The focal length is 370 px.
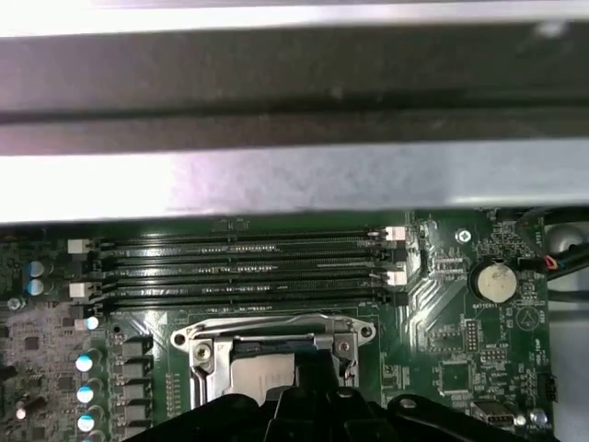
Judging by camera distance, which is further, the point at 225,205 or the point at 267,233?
the point at 267,233

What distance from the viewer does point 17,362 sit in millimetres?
181

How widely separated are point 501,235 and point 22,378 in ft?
0.83

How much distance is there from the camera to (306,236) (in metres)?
0.18

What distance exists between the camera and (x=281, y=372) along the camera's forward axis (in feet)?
0.57

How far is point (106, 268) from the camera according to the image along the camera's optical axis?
0.18m

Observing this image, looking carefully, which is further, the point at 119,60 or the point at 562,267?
the point at 562,267

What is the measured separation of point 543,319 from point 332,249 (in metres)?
0.12

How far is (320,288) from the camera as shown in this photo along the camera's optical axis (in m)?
0.18

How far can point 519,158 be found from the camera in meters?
0.04

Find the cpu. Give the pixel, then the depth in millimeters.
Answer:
(263, 372), 175 millimeters

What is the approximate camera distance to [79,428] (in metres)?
0.18

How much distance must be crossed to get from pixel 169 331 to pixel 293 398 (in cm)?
9.7

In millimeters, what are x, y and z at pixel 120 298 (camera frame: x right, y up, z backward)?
(-86, -37, -181)

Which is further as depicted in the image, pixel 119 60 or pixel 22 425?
pixel 22 425

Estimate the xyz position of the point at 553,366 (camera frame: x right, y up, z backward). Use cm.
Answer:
(14.5, -7.9, -20.1)

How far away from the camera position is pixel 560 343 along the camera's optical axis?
0.662 ft

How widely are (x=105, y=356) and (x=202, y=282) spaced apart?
6.2 centimetres
